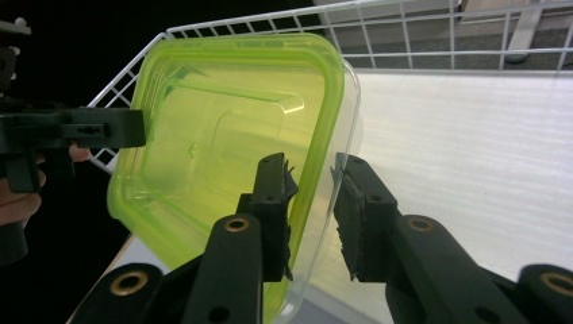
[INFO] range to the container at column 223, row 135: 8.0in
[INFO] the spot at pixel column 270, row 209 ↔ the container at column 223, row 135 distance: 5.4in
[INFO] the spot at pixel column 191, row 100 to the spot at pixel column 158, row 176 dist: 2.6in
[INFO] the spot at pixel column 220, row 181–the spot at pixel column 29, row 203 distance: 5.2in
